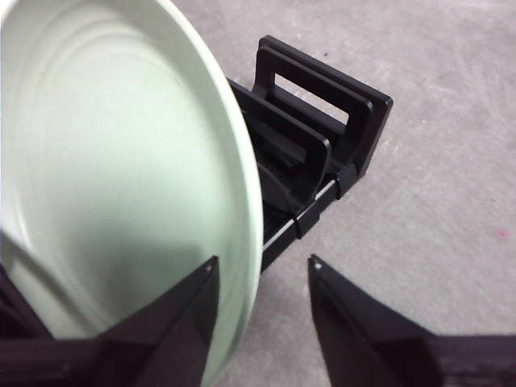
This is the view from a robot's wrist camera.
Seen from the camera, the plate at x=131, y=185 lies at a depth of 17.5 cm.
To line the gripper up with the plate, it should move 6.3 cm left and 1.4 cm up.
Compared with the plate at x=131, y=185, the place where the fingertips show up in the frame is lower.
